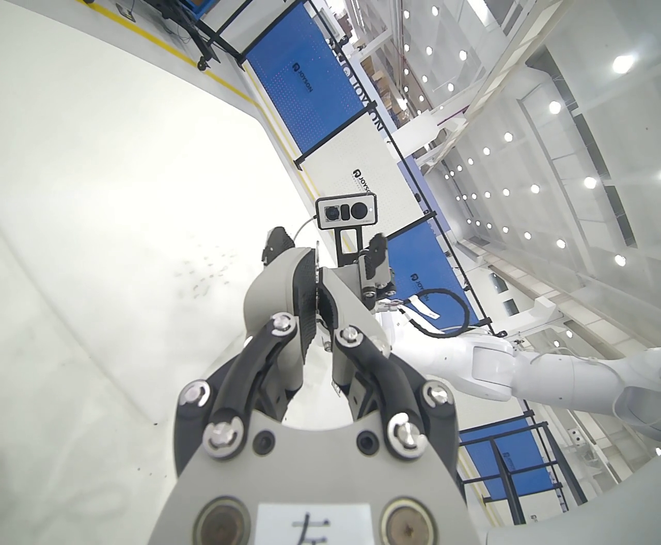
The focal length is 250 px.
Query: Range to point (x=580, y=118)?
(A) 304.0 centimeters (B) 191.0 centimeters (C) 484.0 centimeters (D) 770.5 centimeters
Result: (A)
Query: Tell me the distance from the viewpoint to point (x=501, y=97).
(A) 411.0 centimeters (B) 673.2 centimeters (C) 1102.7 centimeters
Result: (A)
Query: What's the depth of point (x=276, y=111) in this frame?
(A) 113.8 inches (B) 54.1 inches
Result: (A)
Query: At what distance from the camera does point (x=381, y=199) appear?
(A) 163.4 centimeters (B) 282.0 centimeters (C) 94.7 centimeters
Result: (B)
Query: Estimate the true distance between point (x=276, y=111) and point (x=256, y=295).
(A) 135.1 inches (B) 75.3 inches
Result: (A)
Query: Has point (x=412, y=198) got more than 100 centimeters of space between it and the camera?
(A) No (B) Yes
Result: (B)
